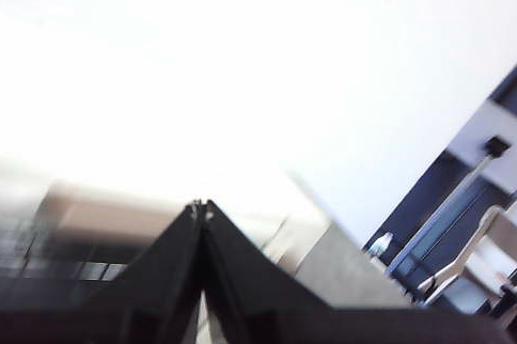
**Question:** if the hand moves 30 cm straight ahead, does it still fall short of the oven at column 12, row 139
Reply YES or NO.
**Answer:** NO

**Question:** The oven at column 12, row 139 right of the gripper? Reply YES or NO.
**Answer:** NO

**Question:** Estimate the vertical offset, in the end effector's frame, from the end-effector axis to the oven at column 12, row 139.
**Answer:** down: 3.0 cm

